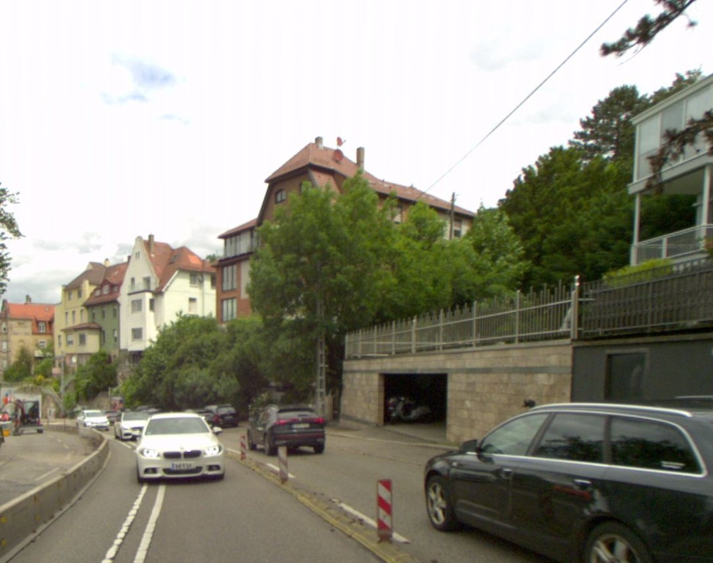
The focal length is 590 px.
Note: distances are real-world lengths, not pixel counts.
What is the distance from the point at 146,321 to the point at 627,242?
175 ft

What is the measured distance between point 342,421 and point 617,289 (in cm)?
1808

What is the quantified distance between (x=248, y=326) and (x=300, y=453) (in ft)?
84.5

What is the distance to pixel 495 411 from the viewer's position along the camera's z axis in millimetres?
16334

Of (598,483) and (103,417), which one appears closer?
(598,483)

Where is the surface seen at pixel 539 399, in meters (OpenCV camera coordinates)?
(3.85, 2.72, 14.60)

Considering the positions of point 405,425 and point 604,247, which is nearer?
point 405,425

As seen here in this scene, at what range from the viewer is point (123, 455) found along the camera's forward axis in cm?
1898

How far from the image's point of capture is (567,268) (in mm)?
34515

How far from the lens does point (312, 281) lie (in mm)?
30960

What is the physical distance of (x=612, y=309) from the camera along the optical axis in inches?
517

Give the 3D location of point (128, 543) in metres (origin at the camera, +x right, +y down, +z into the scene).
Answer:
(-2.79, 3.18, 6.55)

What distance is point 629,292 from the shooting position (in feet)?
41.9

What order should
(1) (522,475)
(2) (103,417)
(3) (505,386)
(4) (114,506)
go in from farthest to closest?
(2) (103,417) → (3) (505,386) → (4) (114,506) → (1) (522,475)

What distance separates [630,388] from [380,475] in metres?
4.71

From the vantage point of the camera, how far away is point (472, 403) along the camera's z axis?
689 inches

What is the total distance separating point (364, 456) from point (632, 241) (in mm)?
21074

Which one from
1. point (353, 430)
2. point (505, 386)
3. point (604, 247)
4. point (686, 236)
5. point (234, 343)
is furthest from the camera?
point (234, 343)

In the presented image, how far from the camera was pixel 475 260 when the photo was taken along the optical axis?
120 feet

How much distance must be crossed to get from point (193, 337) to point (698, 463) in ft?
153

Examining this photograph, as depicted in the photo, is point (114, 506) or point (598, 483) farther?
point (114, 506)

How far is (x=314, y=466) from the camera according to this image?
14680 millimetres

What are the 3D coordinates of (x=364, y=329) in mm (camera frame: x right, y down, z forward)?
(120, 2424, 31239)
